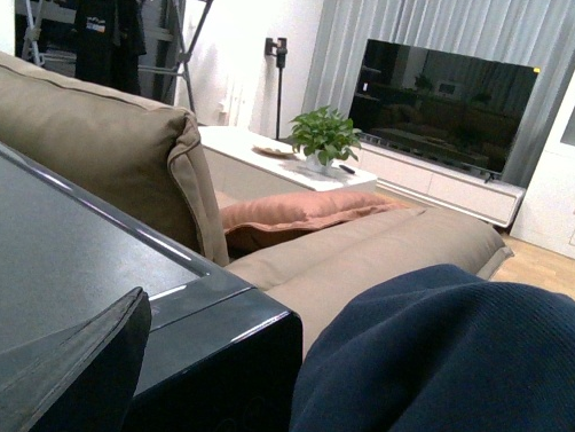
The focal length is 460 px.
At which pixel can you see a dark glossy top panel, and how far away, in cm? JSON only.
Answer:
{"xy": [38, 251], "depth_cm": 28.9}

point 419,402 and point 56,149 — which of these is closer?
point 419,402

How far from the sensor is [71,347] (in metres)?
0.077

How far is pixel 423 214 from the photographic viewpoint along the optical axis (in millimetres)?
1123

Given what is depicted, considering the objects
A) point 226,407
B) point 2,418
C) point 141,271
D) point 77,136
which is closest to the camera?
point 2,418

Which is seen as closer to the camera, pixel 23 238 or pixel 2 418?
pixel 2 418

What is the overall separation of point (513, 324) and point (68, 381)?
0.253 ft

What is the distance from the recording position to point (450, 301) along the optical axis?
96 mm

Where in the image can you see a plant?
(323, 135)

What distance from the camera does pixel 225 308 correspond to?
25.9 cm

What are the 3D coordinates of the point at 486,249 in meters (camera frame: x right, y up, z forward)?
(0.486, -0.081, 1.113)

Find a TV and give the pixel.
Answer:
(443,101)

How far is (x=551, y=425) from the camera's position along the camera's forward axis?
7.5 centimetres

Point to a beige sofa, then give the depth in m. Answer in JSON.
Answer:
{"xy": [72, 135], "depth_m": 0.681}

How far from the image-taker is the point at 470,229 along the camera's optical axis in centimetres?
109.8

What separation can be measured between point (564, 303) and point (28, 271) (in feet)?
0.893

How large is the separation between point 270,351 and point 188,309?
0.051 meters

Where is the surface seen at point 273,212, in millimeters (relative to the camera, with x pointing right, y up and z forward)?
(-36, 8, 1143)

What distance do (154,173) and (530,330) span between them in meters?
0.608

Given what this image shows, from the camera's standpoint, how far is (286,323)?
262 mm

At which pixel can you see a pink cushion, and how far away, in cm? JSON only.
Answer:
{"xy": [300, 217], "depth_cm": 108.2}

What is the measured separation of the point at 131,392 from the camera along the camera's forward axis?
3.60 inches
